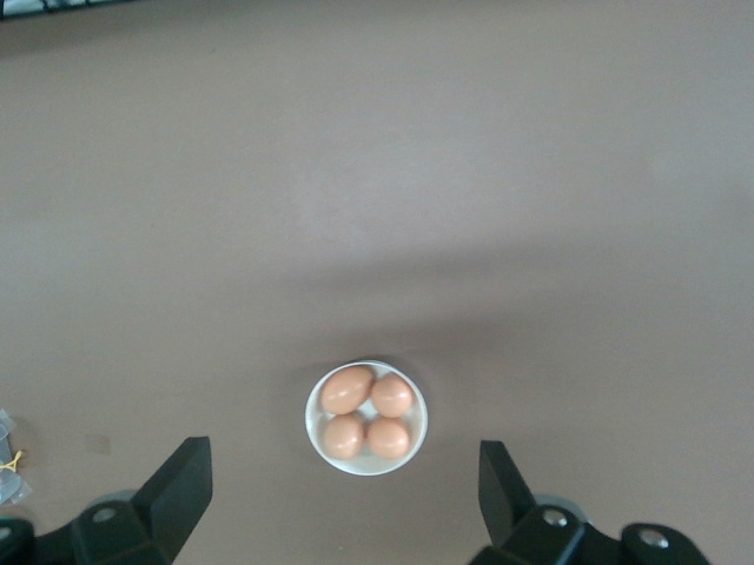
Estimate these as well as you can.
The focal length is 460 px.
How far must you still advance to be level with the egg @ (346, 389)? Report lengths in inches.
Looks like 11.2 inches.
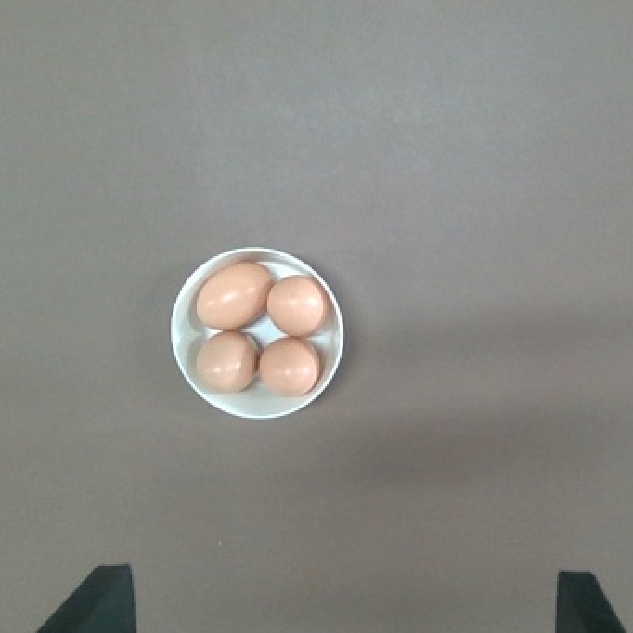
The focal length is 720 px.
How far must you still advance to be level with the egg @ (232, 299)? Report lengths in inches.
Looks like 13.3 inches.
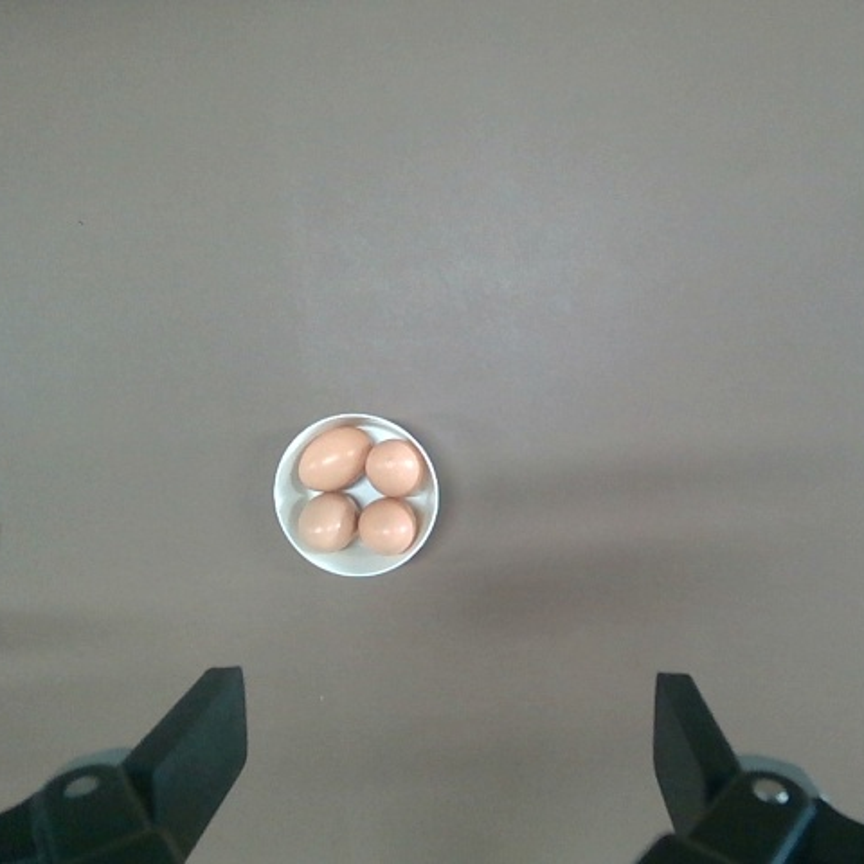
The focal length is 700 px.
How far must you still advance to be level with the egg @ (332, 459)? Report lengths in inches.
Looks like 13.6 inches.
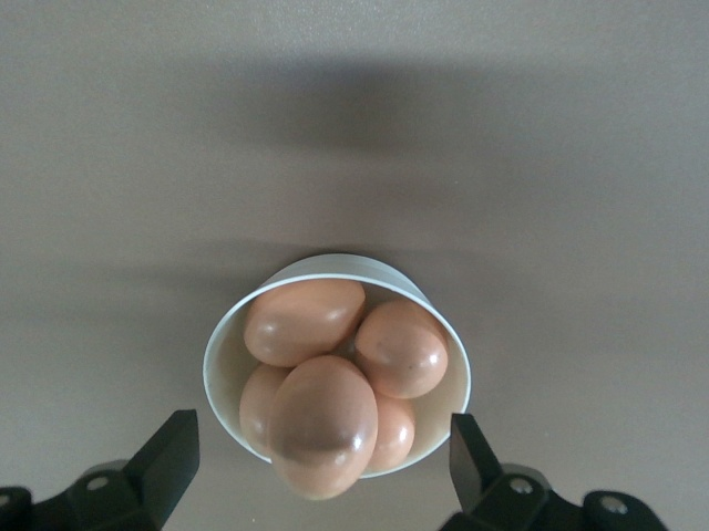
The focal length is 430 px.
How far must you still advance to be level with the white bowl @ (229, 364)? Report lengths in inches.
Looks like 1.6 inches.
